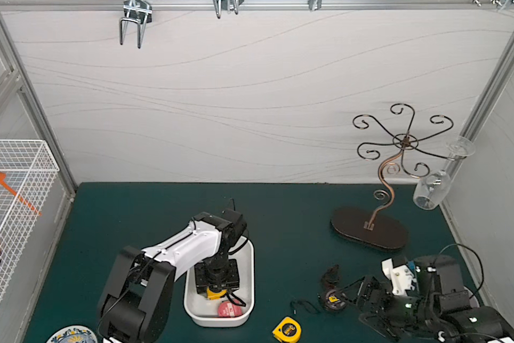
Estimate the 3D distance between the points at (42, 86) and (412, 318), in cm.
99.7
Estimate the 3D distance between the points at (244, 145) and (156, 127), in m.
0.255
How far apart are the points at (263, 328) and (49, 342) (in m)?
0.475
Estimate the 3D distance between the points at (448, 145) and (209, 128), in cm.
60.6
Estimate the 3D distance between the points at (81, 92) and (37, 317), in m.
0.572
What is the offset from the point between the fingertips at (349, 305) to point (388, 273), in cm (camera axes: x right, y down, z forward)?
6.7, -6.8, -3.1
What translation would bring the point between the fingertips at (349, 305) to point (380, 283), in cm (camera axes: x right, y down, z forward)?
3.4, -5.7, -8.2
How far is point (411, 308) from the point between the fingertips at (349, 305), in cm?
14.7
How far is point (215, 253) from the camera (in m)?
0.746
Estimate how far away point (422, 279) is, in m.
0.627
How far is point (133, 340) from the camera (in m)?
0.567
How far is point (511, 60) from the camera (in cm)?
93.3
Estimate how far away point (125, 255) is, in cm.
58.6
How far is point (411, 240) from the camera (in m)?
1.096
